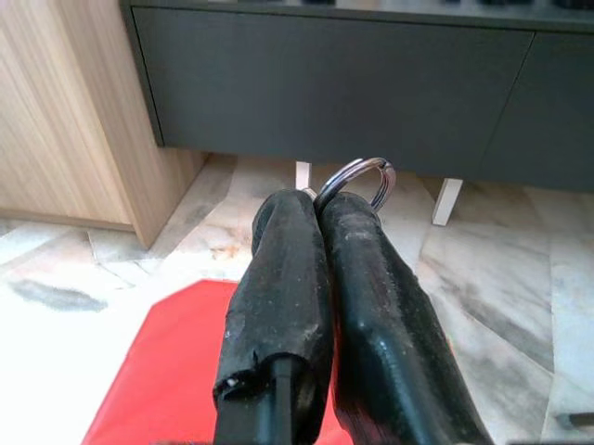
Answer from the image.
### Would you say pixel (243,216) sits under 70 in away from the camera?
yes

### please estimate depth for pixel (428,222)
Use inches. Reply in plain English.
From where the picture was taken, pixel (428,222) is about 42.0 in away.

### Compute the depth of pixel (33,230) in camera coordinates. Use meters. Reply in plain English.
Pixel (33,230) sits 1.046 m from the camera.

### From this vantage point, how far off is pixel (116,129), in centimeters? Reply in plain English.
The distance from the camera to pixel (116,129) is 79.6 cm.

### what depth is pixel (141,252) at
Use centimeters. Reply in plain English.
Along the camera's viewing axis, pixel (141,252) is 98.4 cm out.

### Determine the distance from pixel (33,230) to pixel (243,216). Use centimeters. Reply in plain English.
Measured point to point, pixel (33,230) and pixel (243,216) are 58.2 cm apart.

